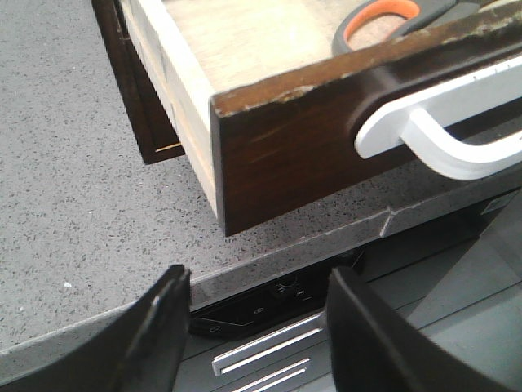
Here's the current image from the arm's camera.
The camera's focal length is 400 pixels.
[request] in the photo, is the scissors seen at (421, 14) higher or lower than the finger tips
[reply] In the photo, the scissors seen at (421, 14) appears higher than the finger tips.
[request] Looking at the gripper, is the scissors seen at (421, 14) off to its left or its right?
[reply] From what I can see, right.
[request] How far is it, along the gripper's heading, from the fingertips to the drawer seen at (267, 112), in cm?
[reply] 3.0 cm from the fingertips.
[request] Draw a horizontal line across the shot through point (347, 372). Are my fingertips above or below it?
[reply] The fingertips appear above point (347, 372) in the shot.
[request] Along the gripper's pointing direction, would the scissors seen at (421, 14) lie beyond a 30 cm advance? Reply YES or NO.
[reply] NO
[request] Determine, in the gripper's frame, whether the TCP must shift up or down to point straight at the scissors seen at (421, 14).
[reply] Move up.
